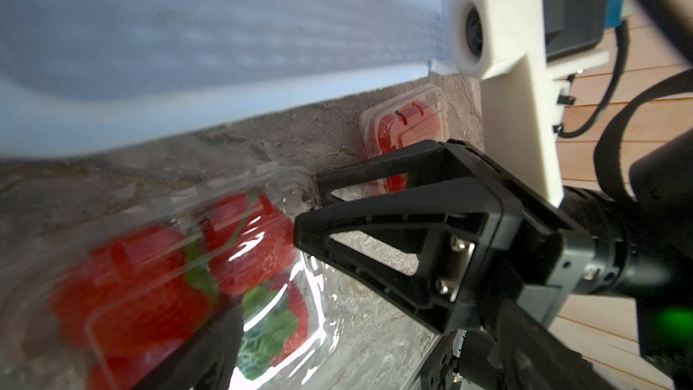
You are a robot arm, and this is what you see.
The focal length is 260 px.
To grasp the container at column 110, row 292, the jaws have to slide left.
